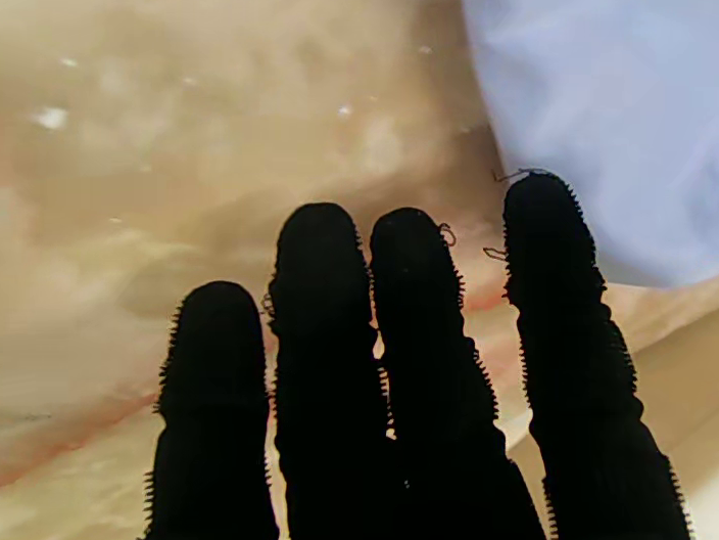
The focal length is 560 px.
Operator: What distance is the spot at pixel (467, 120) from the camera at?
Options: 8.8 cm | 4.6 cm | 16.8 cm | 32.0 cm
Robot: 16.8 cm
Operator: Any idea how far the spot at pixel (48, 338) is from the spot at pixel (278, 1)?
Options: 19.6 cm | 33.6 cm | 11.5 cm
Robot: 11.5 cm
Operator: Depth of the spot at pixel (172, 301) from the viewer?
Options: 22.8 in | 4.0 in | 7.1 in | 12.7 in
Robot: 7.1 in
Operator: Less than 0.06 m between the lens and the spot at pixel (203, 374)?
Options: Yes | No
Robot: No
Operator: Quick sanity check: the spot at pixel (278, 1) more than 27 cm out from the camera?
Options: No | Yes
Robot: No
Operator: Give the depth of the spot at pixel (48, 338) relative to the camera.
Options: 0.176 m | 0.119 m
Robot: 0.176 m
